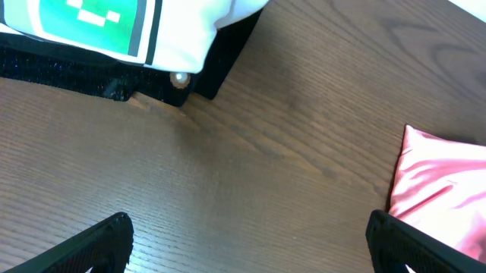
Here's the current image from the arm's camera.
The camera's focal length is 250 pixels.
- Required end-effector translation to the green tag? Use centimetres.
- left: 11.7 cm / up: 6.9 cm / forward: 13.6 cm
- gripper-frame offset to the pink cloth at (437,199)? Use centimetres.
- right: 26.9 cm / down: 15.6 cm / forward: 19.7 cm
